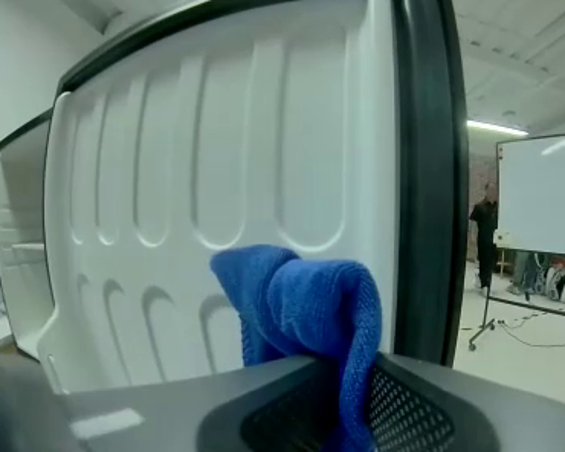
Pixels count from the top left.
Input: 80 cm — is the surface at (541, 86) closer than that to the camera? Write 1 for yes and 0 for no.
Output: 0
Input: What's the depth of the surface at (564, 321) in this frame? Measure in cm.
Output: 110.8 cm
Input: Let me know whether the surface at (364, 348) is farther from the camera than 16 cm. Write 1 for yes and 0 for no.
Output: 0
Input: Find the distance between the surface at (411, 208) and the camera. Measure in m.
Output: 0.104 m
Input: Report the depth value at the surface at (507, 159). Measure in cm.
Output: 119.9 cm
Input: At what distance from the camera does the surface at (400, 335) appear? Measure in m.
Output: 0.107 m
